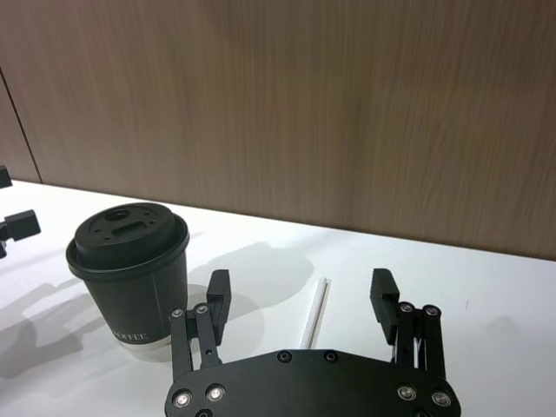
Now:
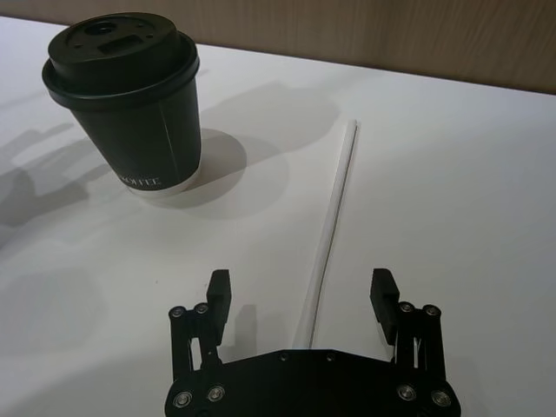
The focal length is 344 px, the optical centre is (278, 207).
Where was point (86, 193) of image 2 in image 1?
[81, 345]
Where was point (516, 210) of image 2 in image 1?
[469, 365]
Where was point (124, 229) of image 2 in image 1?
[109, 382]
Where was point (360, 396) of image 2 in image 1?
on the gripper
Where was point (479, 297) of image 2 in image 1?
out of view
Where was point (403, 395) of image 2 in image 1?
on the gripper
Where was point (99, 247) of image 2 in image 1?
[82, 401]
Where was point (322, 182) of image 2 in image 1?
[293, 336]
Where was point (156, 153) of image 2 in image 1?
[147, 312]
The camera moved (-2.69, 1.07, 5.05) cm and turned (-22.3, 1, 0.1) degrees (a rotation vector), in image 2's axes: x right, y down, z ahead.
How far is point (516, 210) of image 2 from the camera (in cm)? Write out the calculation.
Match in image 1: (469, 365)
Lens distortion: small
With the camera's turn undone = (469, 365) rotated by (22.3, -1, -0.1) degrees = (445, 220)
Parallax in x = 445 − 516 = -71 px
Pixels from centre = 445 − 278 = 167 px
Depth = (focal length × move right − pixels from centre × move ahead) ÷ parallax = (344 × (-2.69) − 167 × 5.05) ÷ (-71) = (-925.36 − 843.35) ÷ (-71) = -1768.71 ÷ (-71) = 24.9 cm
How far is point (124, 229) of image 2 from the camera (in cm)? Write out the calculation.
Match in image 1: (109, 382)
Lens distortion: small
With the camera's turn undone = (109, 382) rotated by (22.3, -1, -0.1) degrees = (120, 236)
Parallax in y = 236 − 229 = 7 px, too small to triangulate
Depth ≈ 24.9 cm
